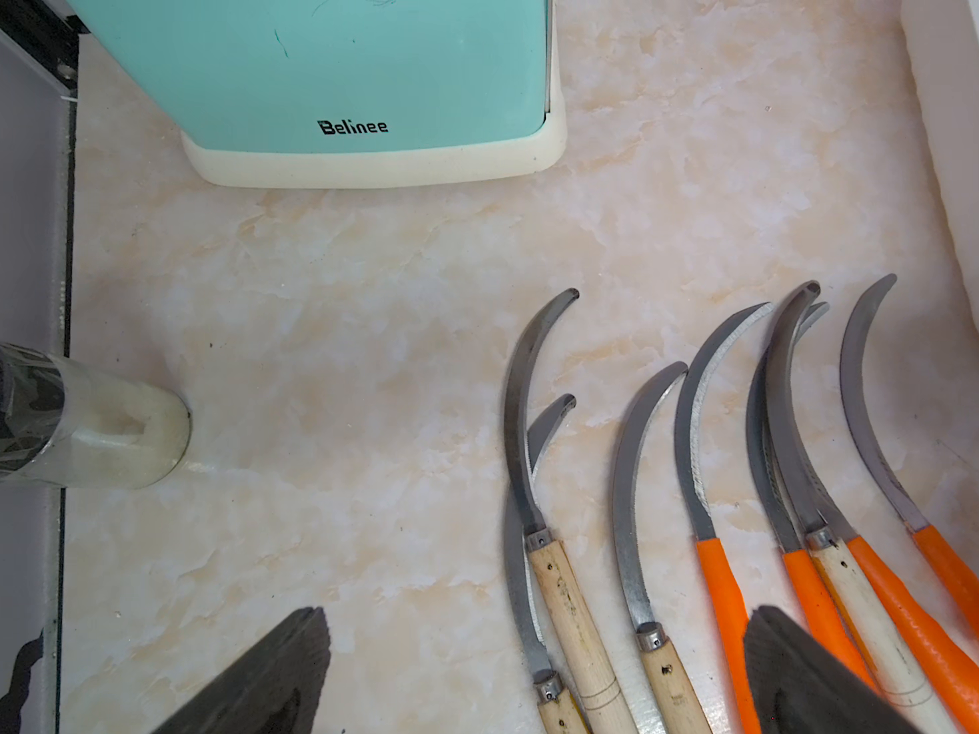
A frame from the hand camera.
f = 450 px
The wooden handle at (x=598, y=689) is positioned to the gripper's right.
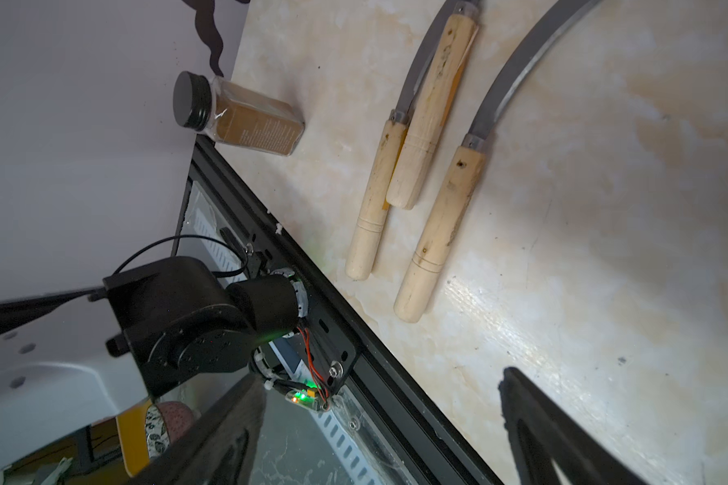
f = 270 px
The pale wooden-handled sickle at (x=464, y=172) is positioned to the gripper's right.
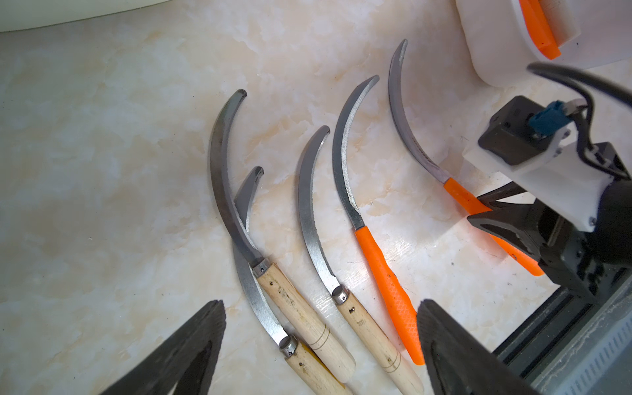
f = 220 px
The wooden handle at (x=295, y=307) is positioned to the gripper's left.
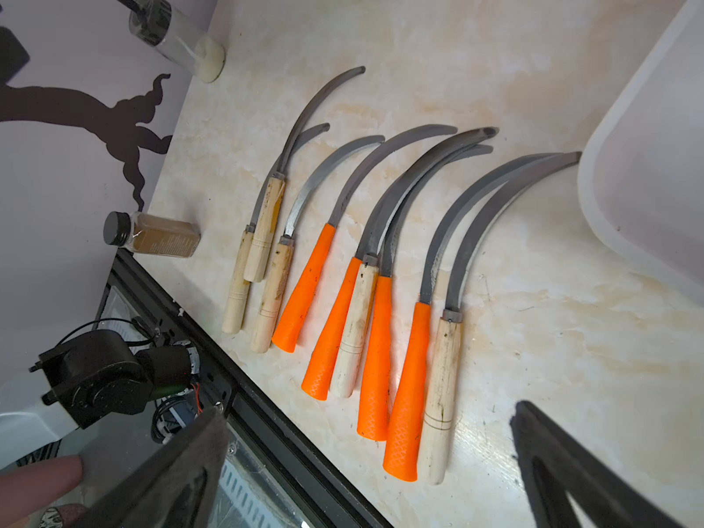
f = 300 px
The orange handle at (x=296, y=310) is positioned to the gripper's left.
